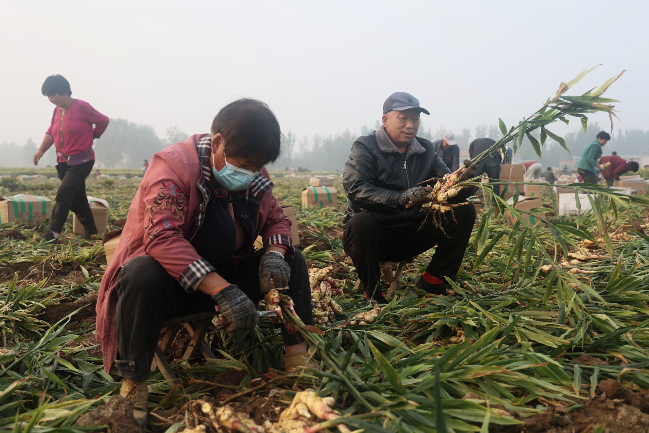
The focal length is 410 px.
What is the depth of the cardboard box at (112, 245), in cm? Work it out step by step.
Opposite edges: (117, 229), (107, 265)
Actual size: about 23.0 cm
Size in pixels = sqrt((117 - 107)^2 + (265 - 229)^2) = 37 px
Depth = focal length * actual size / size in pixels = 410 * 23.0 / 37 = 254.9 cm
